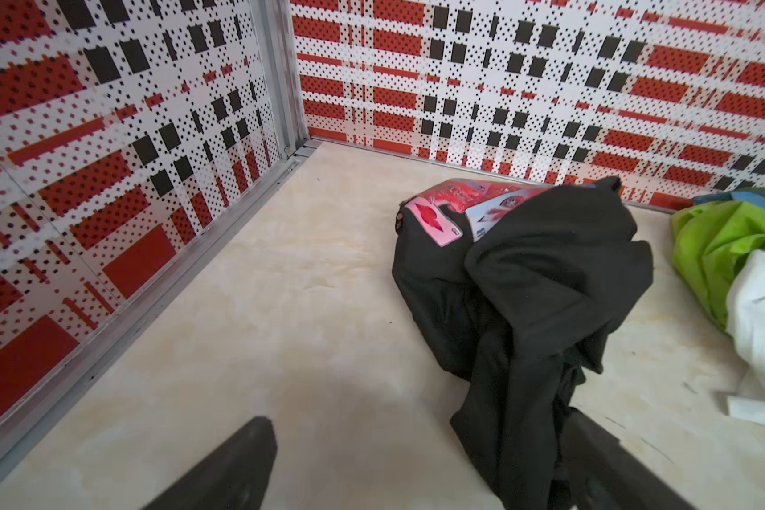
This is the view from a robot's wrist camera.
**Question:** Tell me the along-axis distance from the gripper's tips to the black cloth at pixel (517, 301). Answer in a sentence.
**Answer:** Measured along the approach axis, the fingertips are short of the black cloth by 8.8 centimetres.

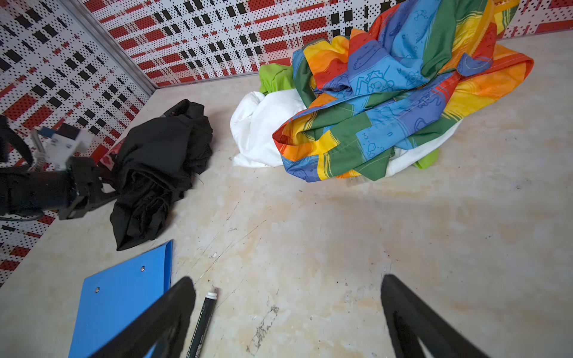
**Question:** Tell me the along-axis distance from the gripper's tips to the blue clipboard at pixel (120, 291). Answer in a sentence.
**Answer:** Measured along the approach axis, the fingertips are short of the blue clipboard by 15.0 centimetres.

